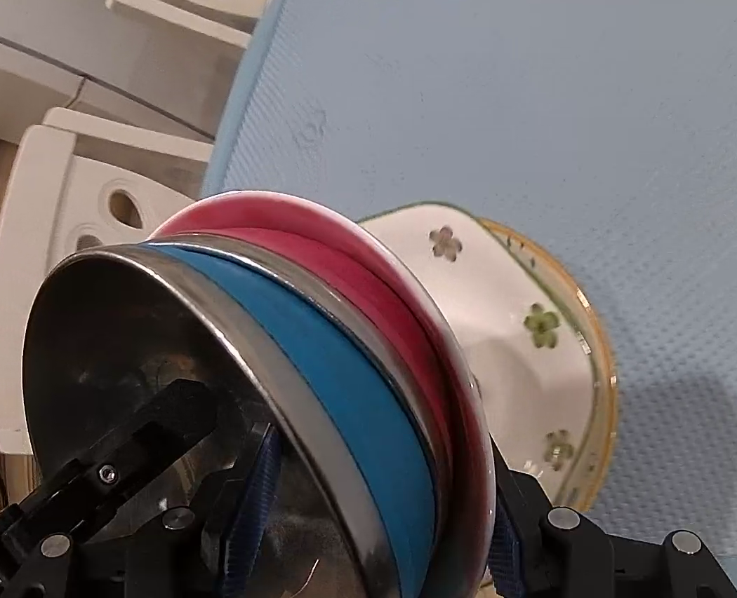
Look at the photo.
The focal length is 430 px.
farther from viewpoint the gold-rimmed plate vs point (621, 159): Point (621, 159).
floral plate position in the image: (528, 333)
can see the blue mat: True.
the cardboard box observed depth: No cardboard box in view.
